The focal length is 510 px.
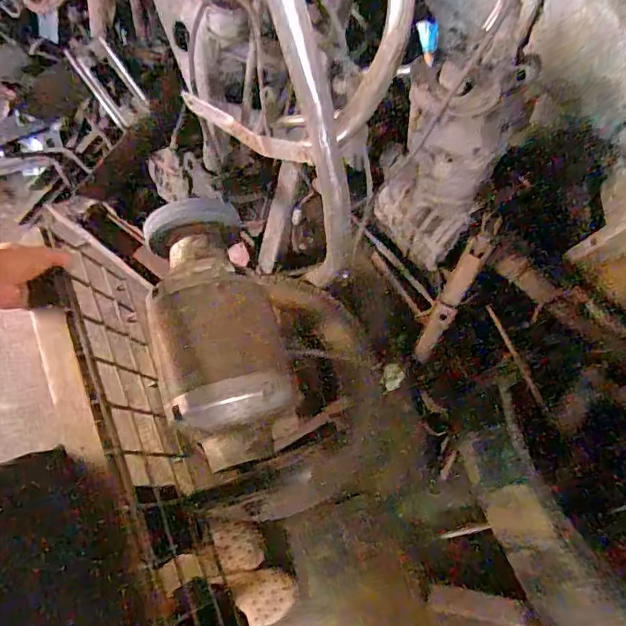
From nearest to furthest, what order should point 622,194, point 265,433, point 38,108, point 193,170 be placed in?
point 265,433 < point 622,194 < point 193,170 < point 38,108

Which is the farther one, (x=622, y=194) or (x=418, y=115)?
(x=622, y=194)

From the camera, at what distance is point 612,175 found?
990 mm

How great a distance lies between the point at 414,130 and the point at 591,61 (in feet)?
1.123

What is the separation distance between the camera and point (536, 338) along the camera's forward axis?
3.519 ft

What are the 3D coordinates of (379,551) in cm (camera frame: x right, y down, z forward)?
(14.2, 51.0, 109.3)

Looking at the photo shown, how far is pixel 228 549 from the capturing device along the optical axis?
1.049m

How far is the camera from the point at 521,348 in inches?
42.78

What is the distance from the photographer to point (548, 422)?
105.5 centimetres

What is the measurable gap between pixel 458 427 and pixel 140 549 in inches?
32.24

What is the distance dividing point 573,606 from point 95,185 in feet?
4.488

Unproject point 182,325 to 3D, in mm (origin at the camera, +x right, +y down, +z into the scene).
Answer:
(-158, 15, 618)

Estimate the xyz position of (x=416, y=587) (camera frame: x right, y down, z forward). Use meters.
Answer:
(0.213, 0.564, 1.053)

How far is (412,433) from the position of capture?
3.842ft

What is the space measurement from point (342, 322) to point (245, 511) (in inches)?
17.97

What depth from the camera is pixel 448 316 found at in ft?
3.786

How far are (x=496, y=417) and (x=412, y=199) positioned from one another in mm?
499

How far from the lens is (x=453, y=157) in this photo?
883 millimetres

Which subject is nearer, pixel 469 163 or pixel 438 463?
pixel 469 163

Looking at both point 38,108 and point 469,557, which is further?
point 38,108

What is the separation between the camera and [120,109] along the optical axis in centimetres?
120.3

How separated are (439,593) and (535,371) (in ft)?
1.613

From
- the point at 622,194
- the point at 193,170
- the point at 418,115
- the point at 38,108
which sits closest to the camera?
the point at 418,115
